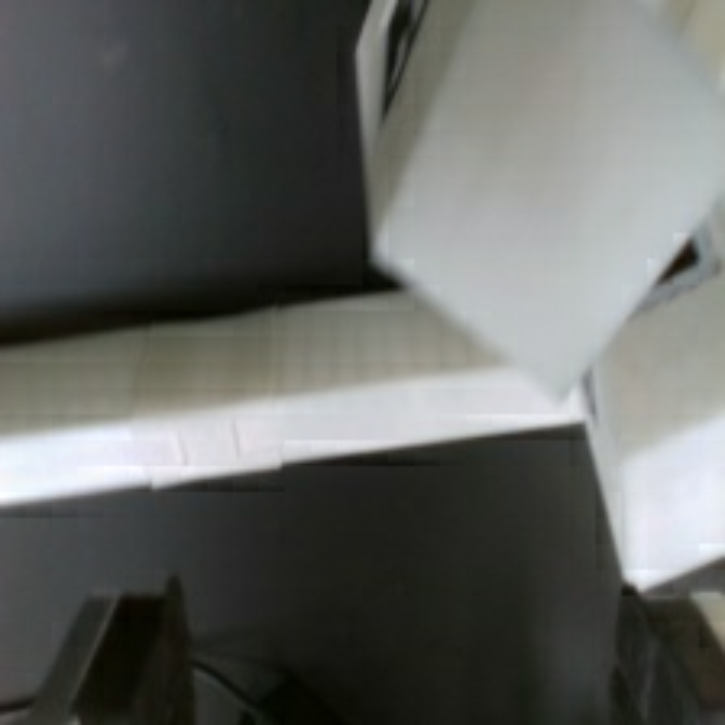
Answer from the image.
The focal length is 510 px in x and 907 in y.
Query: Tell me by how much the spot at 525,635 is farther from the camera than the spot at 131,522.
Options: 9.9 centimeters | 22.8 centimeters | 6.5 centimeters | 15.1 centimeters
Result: 6.5 centimeters
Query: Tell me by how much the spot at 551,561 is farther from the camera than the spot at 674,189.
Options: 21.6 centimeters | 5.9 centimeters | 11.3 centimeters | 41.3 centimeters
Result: 21.6 centimeters
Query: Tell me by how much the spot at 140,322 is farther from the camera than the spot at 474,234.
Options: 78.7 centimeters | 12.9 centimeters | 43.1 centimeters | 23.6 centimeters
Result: 12.9 centimeters
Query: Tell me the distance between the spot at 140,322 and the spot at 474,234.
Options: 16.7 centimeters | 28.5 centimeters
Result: 16.7 centimeters
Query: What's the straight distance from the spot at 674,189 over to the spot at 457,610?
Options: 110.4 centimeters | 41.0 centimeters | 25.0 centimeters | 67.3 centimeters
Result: 25.0 centimeters
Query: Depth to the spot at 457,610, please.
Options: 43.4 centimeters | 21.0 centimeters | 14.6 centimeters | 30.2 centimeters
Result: 30.2 centimeters
